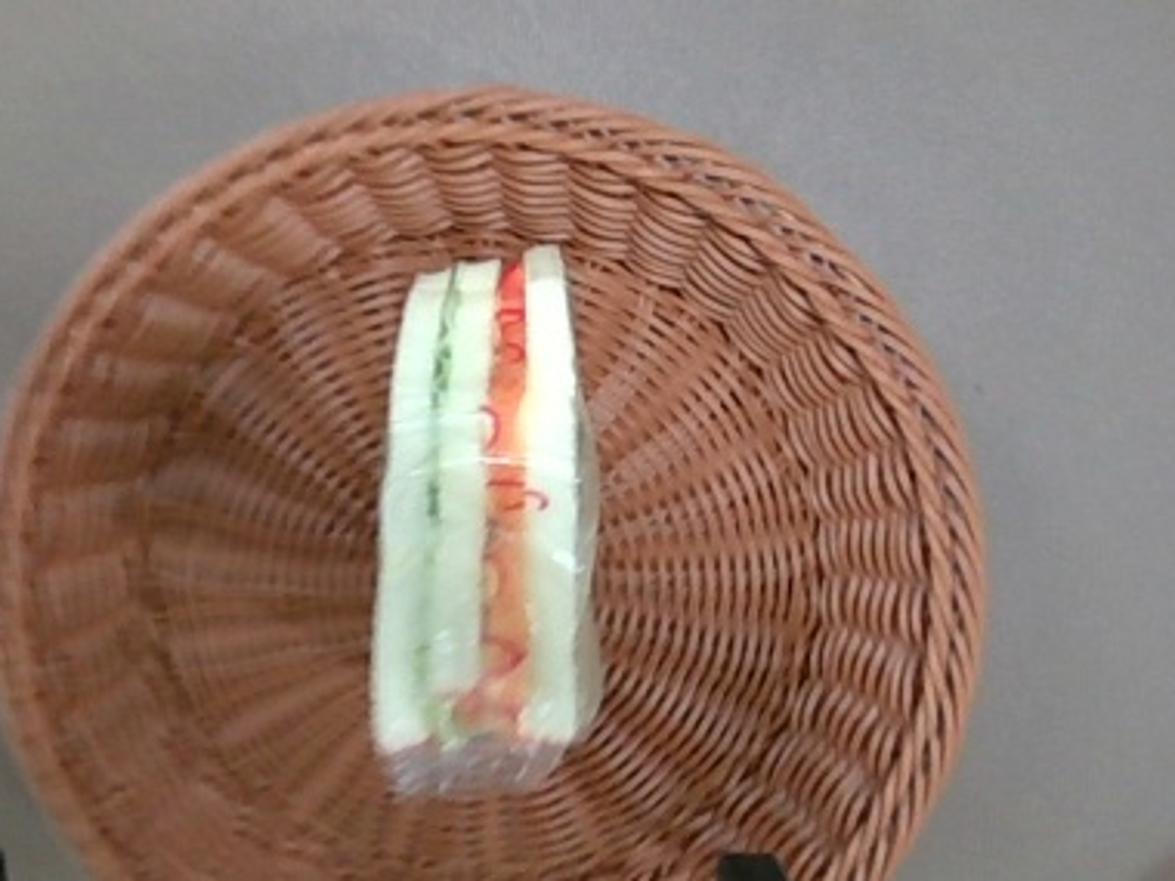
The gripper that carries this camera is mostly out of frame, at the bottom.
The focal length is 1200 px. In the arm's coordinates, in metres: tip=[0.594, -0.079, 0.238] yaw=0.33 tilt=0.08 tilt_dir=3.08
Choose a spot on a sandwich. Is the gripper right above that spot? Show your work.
Sandwich: at (490, 523)
Spot straight below the gripper: (442, 642)
Error right in the image ≈ 0.011 m
Error up in the image ≈ 0.025 m
Image right, in the arm's axes = (cos(yaw), sin(yaw)) = (cos(0.33), sin(0.33)) = (0.946, 0.324)
Image up, in the arm's axes = (-sin(yaw), cos(yaw)) = (-0.324, 0.946)
Move = error right × image right + error up × image up = 0.011 × (0.946, 0.324) + 0.025 × (-0.324, 0.946) = (0.002, 0.027) m
Goal = tip + move = (0.594, -0.079) + (0.002, 0.027) = (0.596, -0.052) m
Distance to move = √(0.002² + 0.027²) = 0.027 m
Lined up (within 0.02 m)? 0.027 ≥ 0.02, so no
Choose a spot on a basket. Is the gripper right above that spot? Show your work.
Basket: at (128, 653)
Spot straight below the gripper: (442, 642)
Error right in the image ≈ -0.113 m
Error up in the image ≈ -0.032 m
Image right, in the arm's axes = (cos(yaw), sin(yaw)) = (cos(0.33), sin(0.33)) = (0.946, 0.324)
Image up, in the arm's axes = (-sin(yaw), cos(yaw)) = (-0.324, 0.946)
Move = error right × image right + error up × image up = -0.113 × (0.946, 0.324) + (-0.032) × (-0.324, 0.946) = (-0.097, -0.067) m
Goal = tip + move = (0.594, -0.079) + (-0.097, -0.067) = (0.497, -0.146) m
Distance to move = √((-0.097)² + (-0.067)²) = 0.118 m
Lined up (within 0.02 m)? 0.118 ≥ 0.02, so no
